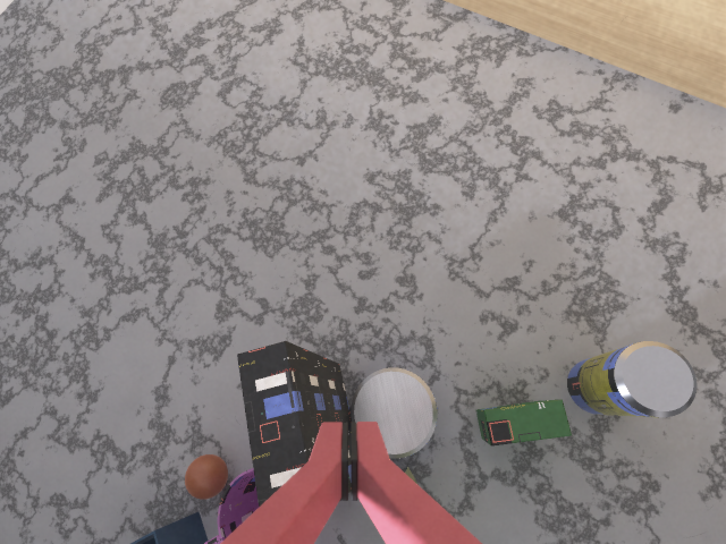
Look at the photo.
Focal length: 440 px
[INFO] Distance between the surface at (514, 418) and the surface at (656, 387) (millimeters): 103 mm
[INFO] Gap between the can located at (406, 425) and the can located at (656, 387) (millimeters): 130 mm
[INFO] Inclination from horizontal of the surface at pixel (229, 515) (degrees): 88 degrees
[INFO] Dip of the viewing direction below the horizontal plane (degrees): 70 degrees
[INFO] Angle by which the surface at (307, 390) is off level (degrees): 90 degrees
